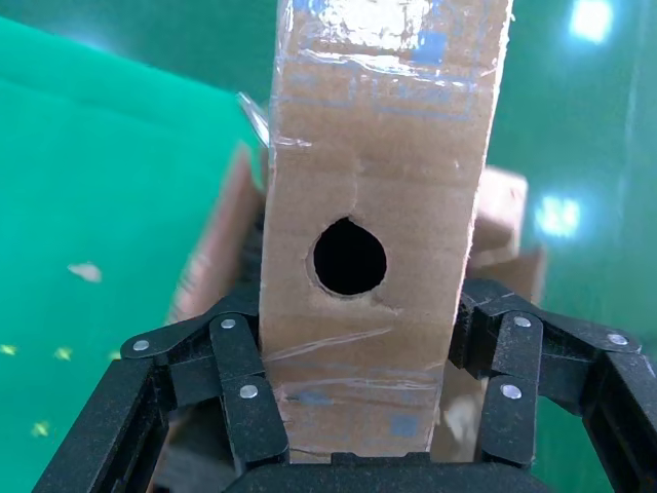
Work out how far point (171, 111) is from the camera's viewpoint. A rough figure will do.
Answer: 58 centimeters
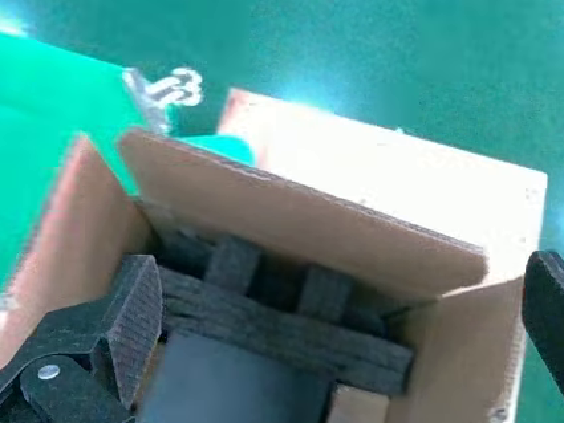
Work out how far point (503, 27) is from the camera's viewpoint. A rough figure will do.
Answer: 61 centimeters
